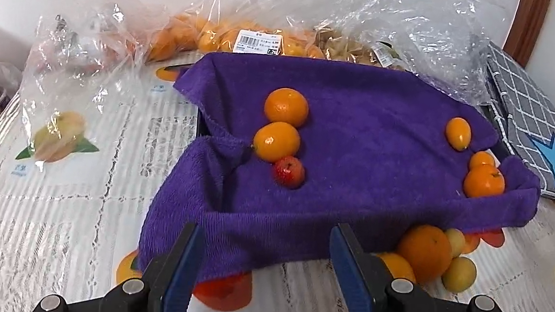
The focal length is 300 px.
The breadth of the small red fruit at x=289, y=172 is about 2 cm.
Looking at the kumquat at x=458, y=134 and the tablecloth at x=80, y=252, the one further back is the kumquat.
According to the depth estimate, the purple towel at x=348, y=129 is 28 cm from the camera.
